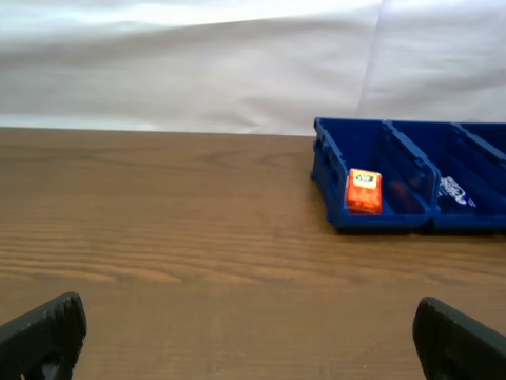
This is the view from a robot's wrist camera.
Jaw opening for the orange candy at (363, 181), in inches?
Around 1.5in
